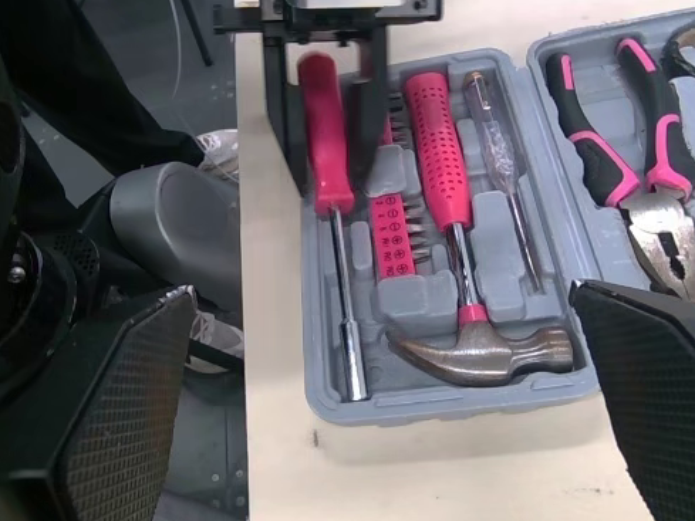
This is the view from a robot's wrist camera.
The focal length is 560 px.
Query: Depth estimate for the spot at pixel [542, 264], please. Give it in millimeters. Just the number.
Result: 245
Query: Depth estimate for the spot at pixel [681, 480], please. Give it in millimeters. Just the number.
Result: 72
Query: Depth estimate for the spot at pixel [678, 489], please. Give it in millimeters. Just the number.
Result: 73
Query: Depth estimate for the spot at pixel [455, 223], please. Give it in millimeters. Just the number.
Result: 260
